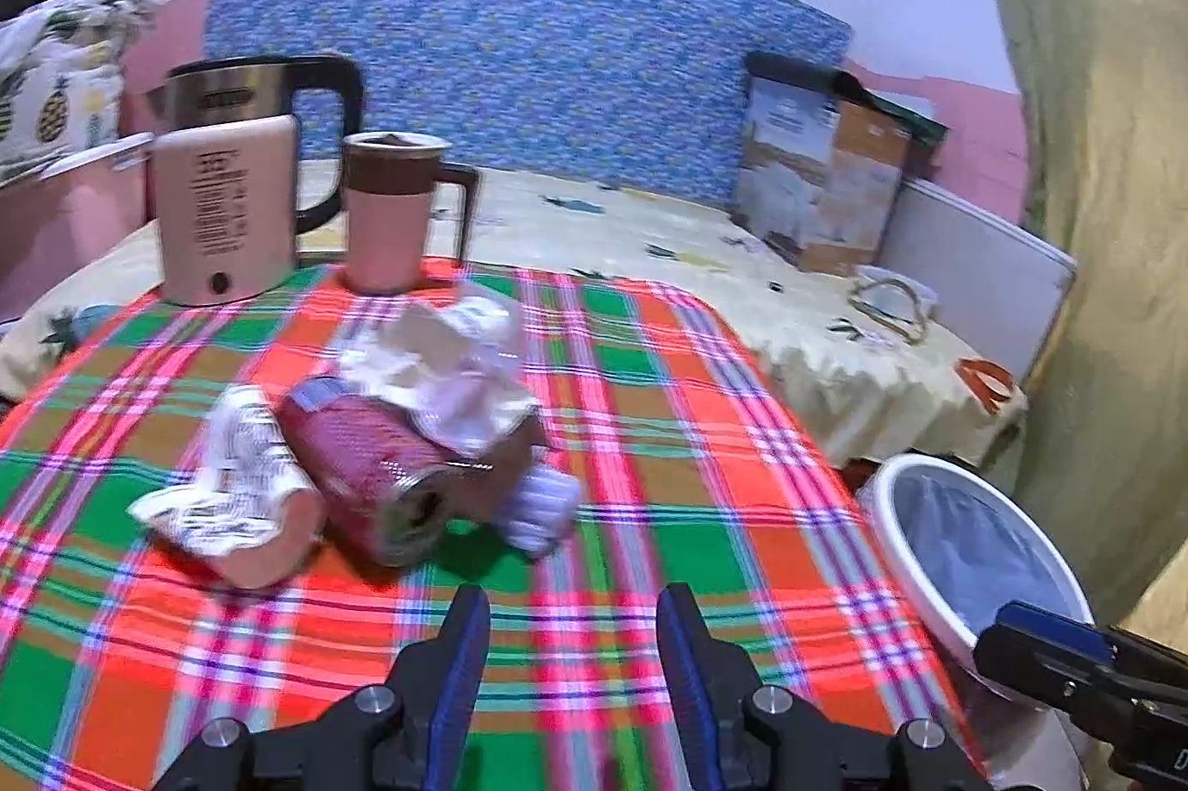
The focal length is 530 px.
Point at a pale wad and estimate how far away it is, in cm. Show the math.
Position in the image: (545, 505)
Endpoints: (515, 549), (565, 473)
Apparent size = √((565 - 515)² + (549 - 473)²) = 91 px
Real size ≈ 4.0 cm
Distance from the camera = focal length × real size / apparent size = 530 × 4.0 / 91 = 23.3 cm
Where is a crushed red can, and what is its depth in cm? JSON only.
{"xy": [389, 471], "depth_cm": 19.2}
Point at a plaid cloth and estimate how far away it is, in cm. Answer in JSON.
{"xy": [146, 644], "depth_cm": 15.0}
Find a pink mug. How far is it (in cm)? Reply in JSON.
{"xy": [392, 213], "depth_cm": 38.6}
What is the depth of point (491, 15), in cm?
104.3
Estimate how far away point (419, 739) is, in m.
0.07
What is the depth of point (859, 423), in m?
0.79
